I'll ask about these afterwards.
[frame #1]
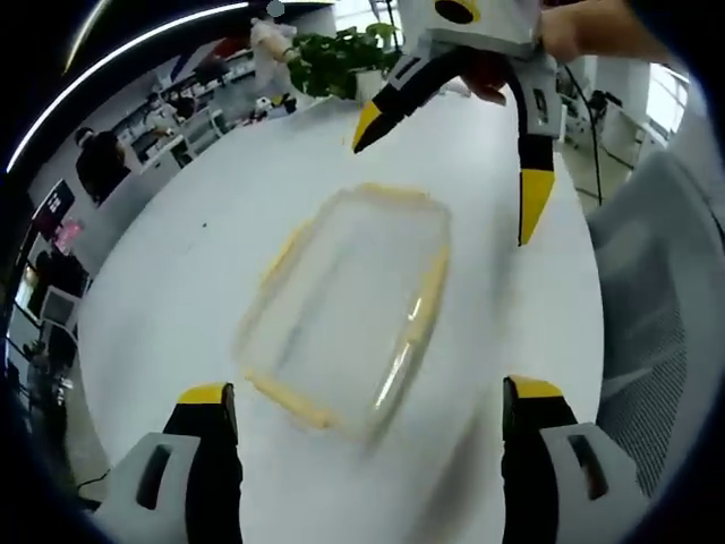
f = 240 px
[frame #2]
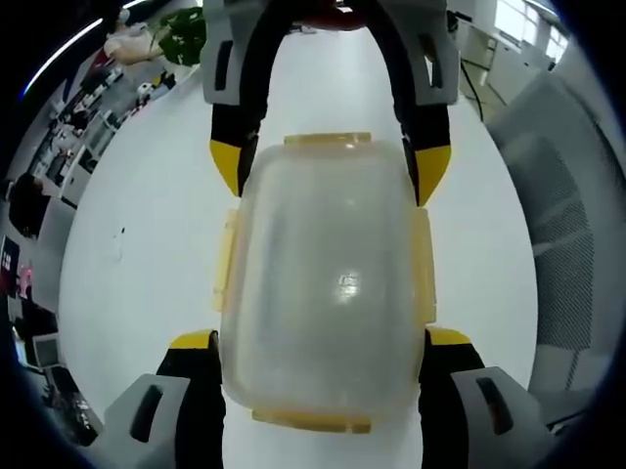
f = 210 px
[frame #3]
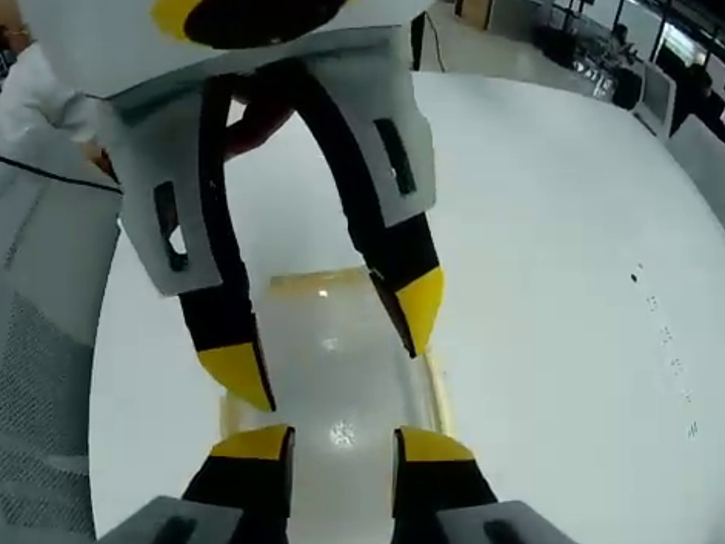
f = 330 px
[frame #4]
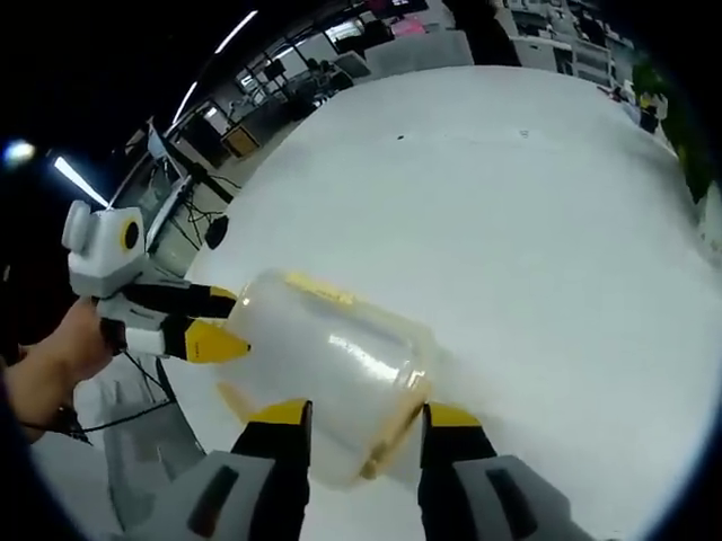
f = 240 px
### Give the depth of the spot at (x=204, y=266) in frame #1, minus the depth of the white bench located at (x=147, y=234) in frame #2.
7.1 centimeters

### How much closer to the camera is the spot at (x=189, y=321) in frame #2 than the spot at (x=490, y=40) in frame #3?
286.8 centimeters

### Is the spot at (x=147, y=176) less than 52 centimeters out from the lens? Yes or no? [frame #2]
yes

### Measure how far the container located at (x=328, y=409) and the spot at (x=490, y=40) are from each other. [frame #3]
440.1 centimeters

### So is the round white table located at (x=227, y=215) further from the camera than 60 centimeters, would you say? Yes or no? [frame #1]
no

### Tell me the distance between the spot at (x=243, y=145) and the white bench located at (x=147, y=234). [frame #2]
23.3 centimeters

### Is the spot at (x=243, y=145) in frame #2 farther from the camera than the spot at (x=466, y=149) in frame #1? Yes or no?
no

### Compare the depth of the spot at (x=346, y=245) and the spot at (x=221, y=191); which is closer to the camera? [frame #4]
the spot at (x=346, y=245)

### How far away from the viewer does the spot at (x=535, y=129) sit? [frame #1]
10.0 centimeters

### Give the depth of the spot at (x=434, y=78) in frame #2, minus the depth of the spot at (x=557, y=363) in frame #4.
-6.5 centimeters

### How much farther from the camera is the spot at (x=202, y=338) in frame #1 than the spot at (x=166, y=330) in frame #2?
5.4 centimeters

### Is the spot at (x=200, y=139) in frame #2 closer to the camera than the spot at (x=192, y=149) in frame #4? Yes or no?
yes

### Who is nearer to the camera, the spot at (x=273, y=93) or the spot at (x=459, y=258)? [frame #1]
the spot at (x=459, y=258)

